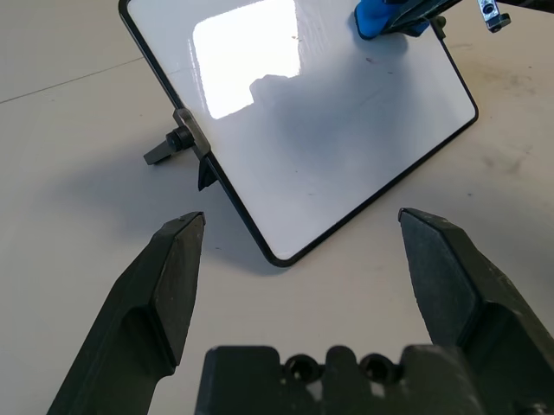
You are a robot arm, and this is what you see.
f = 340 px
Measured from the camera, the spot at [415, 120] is 0.178 m away.
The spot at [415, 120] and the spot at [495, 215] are 0.062 m apart.
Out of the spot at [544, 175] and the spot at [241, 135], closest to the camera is the spot at [241, 135].
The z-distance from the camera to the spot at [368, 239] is 0.148 m.
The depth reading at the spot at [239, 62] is 0.123 m.
